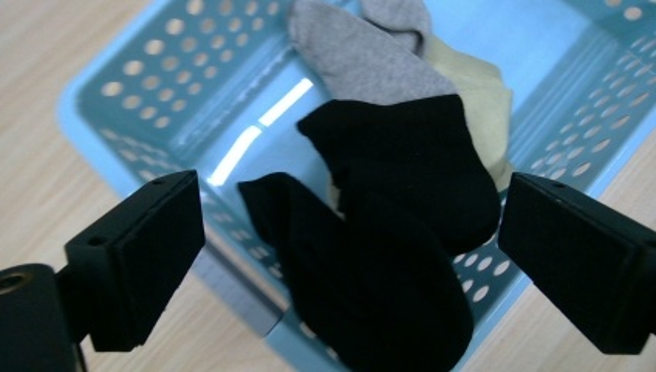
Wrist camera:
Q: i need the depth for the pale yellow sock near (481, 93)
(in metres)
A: ~0.215 metres.
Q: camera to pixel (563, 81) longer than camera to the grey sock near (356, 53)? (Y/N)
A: Y.
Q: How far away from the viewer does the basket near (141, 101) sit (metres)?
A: ~0.191 metres.
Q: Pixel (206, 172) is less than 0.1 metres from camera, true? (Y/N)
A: N.
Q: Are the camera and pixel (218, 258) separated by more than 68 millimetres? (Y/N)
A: Y.
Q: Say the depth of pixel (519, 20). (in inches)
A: ~9.6 inches.
